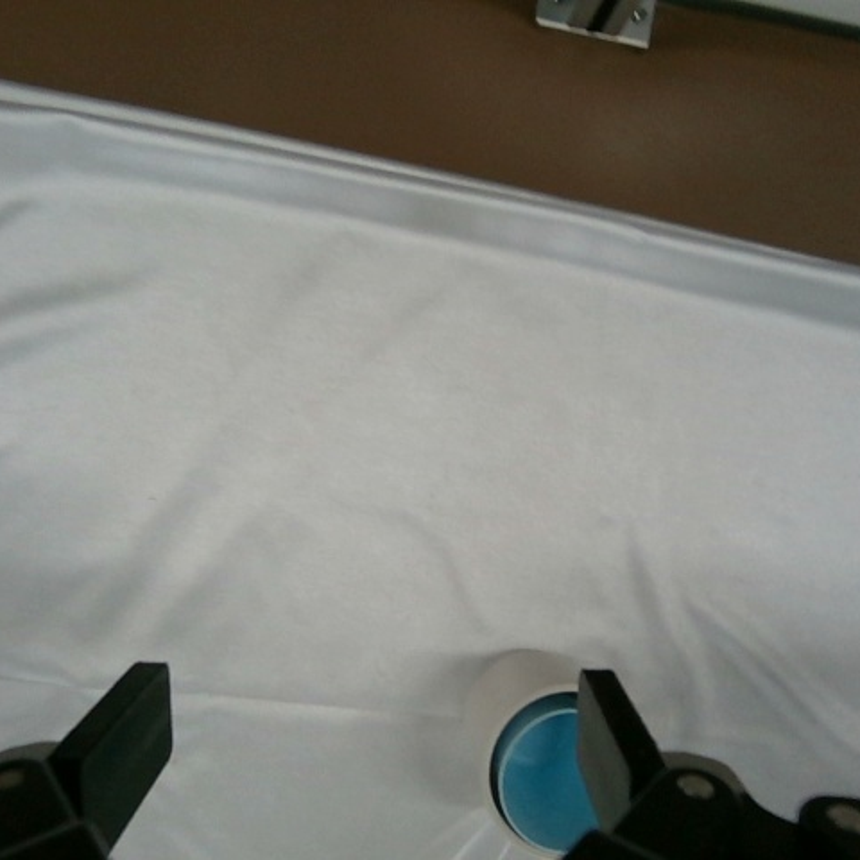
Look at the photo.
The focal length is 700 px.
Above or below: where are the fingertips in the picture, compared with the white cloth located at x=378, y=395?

Below.

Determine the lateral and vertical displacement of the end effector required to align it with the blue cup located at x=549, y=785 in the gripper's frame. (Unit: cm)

7.9 cm to the right, 14.1 cm down.

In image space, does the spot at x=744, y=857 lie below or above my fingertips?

Below.

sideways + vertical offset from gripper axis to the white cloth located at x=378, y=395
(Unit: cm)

1.6 cm to the left, 6.4 cm up.

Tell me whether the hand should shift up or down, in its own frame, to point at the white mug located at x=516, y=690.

Down.

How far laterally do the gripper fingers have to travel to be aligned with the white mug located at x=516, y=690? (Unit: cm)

6.7 cm to the right.

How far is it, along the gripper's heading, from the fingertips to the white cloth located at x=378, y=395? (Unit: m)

Approximately 0.292 m.

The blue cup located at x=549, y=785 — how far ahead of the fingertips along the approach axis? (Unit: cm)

Approximately 19.2 cm.

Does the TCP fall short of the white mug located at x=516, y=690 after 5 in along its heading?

Yes.

